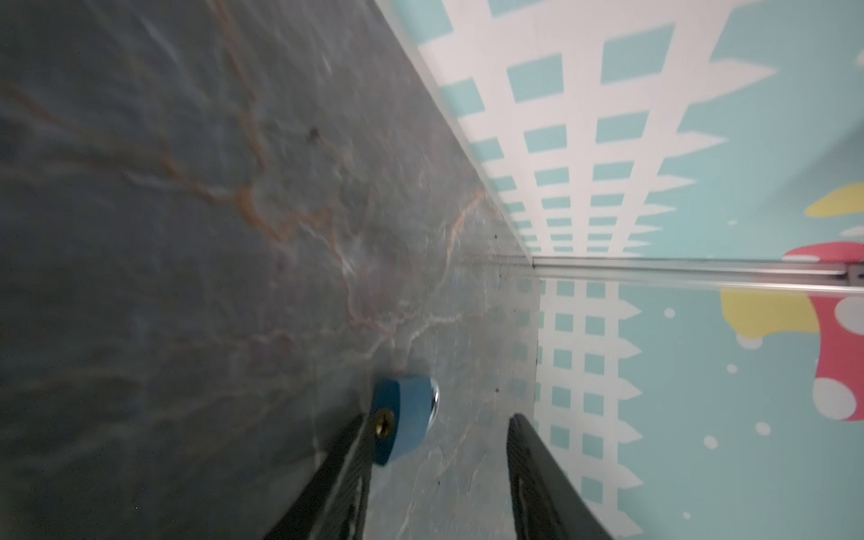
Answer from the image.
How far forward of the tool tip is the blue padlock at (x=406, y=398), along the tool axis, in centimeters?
1.3 centimeters
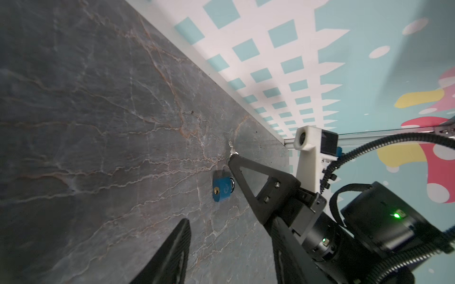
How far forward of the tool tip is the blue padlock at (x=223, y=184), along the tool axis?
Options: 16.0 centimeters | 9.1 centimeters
9.1 centimeters
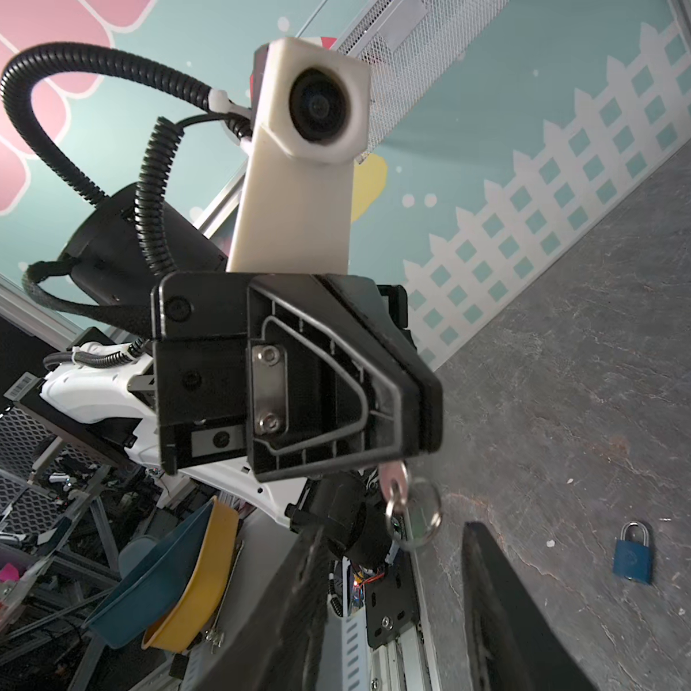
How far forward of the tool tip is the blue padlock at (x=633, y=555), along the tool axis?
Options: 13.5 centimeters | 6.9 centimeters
13.5 centimeters
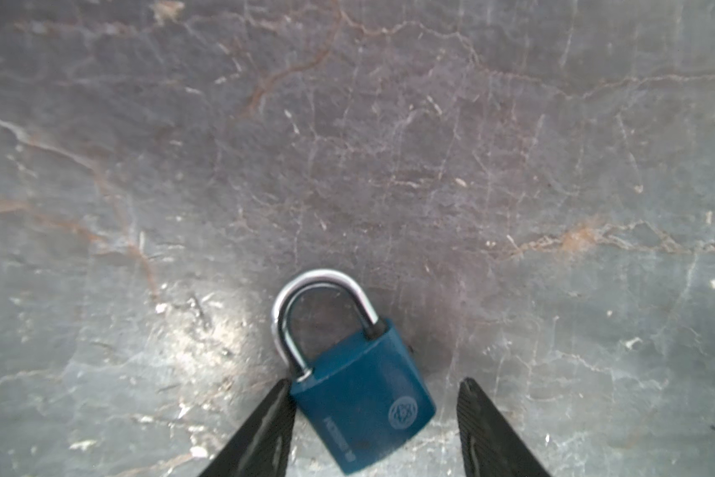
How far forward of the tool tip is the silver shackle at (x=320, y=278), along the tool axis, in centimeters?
1.7 centimeters
